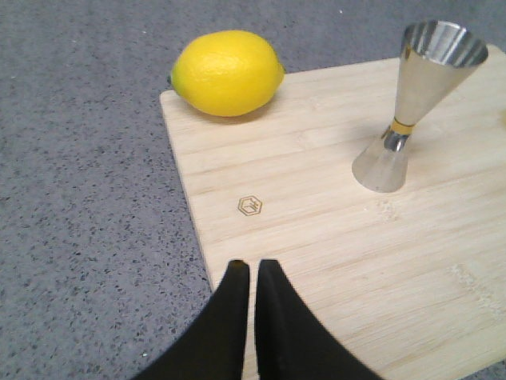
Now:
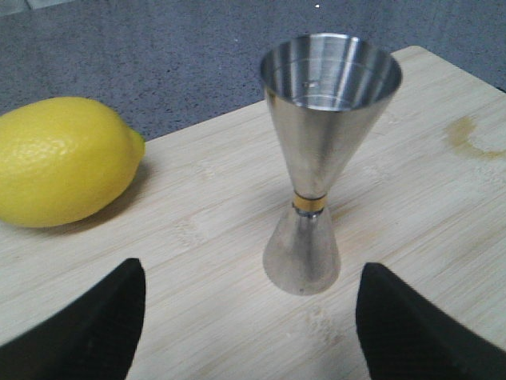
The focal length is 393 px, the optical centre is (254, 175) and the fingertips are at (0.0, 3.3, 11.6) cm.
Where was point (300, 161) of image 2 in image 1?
[410, 95]
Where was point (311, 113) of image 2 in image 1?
[430, 64]
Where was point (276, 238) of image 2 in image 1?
[365, 153]
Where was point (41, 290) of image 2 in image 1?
[210, 152]
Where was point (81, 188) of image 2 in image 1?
[248, 93]
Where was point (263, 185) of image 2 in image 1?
[356, 122]
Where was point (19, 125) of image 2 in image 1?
[221, 43]
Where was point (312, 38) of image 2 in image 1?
[438, 23]
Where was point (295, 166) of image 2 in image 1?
[404, 98]
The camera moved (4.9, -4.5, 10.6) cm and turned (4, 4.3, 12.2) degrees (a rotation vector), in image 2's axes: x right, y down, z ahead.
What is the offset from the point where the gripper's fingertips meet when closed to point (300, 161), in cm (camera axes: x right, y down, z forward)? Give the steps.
In image 1: (410, 95)
Lens distortion: small
Corrected for the turn = (410, 95) rotated by (-4, -4.3, -12.2) degrees = (358, 98)
Parallax in y = 98 - 161 = -63 px
Pixels from centre = 98 - 175 = -77 px
Depth = (focal length * move down - pixels from centre * move ahead) / parallax = (393 * (-4.5) - (-77) * 10.6) / (-63) = (-1768.5 - (-816.2)) / (-63) = -952.3 / (-63) = 15.1 cm
Right of the camera = (x - centre x) * depth / focal length = (300 - 254) * 15.1 / 393 = 1.8 cm
Down from the camera = (y - centre y) * depth / focal length = (161 - 175) * 15.1 / 393 = -0.5 cm
From the fingertips = (right, down, depth) - fingertips = (1.8, -0.5, 15.1) - (0.0, 3.3, 11.6) = (1.8, -3.8, 3.5) cm
Is that point where the fingertips would close? no
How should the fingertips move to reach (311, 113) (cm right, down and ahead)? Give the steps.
In image 1: (430, 64)
Lens distortion: small
Corrected for the turn = (430, 64) rotated by (-4, -4.3, -12.2) degrees = (370, 66)
Parallax in x = 370 - 311 = 59 px
Pixels from centre = 370 - 254 = 116 px
Depth = (focal length * move right - pixels from centre * move ahead) / parallax = (393 * 4.9 - 116 * 10.6) / 59 = (1925.7 - 1229.6) / 59 = 696.1 / 59 = 11.8 cm
Right of the camera = (x - centre x) * depth / focal length = (311 - 254) * 11.8 / 393 = 1.7 cm
Down from the camera = (y - centre y) * depth / focal length = (113 - 175) * 11.8 / 393 = -1.9 cm
From the fingertips = (right, down, depth) - fingertips = (1.7, -1.9, 11.8) - (0.0, 3.3, 11.6) = (1.7, -5.2, 0.2) cm
Is that point where the fingertips would close? no
